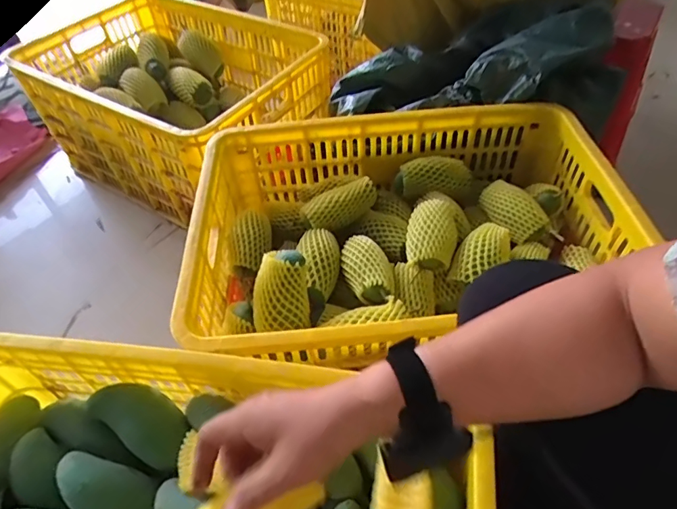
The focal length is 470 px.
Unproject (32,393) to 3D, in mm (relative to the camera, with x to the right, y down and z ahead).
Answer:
(-405, 183, 646)

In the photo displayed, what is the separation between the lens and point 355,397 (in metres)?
0.326

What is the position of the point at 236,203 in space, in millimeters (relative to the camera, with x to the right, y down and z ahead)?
(-185, -93, 865)

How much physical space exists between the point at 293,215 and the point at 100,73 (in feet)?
2.459

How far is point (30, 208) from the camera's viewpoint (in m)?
2.375

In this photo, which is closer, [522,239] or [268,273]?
[268,273]

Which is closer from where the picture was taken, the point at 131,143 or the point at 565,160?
the point at 565,160

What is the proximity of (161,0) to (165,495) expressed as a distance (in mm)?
1247

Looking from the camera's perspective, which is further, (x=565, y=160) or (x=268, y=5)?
(x=268, y=5)

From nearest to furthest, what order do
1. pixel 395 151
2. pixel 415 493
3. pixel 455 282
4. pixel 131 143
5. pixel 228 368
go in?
pixel 415 493 < pixel 228 368 < pixel 455 282 < pixel 395 151 < pixel 131 143

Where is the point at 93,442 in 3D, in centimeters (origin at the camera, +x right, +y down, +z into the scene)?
(-27.6, 21.1, 55.0)

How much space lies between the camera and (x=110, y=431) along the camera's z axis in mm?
549

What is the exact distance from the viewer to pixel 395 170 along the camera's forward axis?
35.91 inches

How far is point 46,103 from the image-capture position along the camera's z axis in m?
1.101

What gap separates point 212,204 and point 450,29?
65.2cm

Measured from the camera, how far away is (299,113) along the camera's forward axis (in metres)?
1.116

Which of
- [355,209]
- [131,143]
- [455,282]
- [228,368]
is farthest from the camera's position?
[131,143]

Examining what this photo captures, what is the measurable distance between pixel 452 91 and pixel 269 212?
1.362ft

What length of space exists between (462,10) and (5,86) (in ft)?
4.614

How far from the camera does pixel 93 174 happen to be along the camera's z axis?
1.223 m

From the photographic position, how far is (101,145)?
1076mm

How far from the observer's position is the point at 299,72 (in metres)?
0.980

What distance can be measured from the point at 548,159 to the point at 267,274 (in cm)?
56.8
